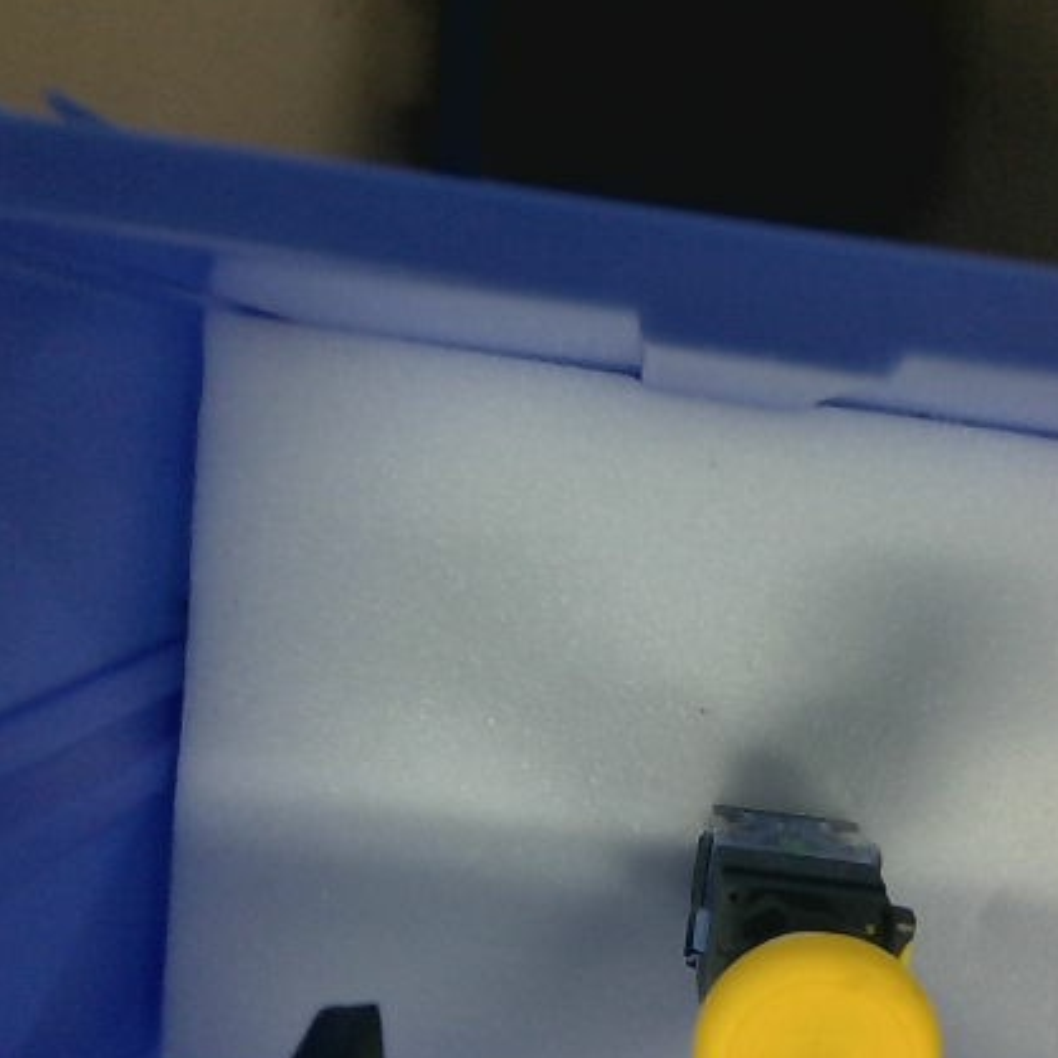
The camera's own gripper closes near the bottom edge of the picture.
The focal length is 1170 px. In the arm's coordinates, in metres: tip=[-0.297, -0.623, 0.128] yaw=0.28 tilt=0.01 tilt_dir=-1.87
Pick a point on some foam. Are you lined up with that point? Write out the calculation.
Foam: at (527, 613)
Spot straight below the gripper: (728, 971)
Error right in the picture ≈ -0.039 m
Error up in the picture ≈ 0.046 m
Picture right, in the arm's axes = (cos(yaw), sin(yaw)) = (cos(0.28), sin(0.28)) = (0.961, 0.276)
Picture up, in the arm's axes = (-sin(yaw), cos(yaw)) = (-0.276, 0.961)
Move = error right × picture right + error up × picture up = -0.039 × (0.961, 0.276) + 0.046 × (-0.276, 0.961) = (-0.050, 0.033) m
Target = tip + move = (-0.297, -0.623) + (-0.050, 0.033) = (-0.347, -0.590) m
Length of the move = √((-0.050)² + 0.033²) = 0.060 m
Lined up (within 0.02 m)? 0.060 ≥ 0.02, so no
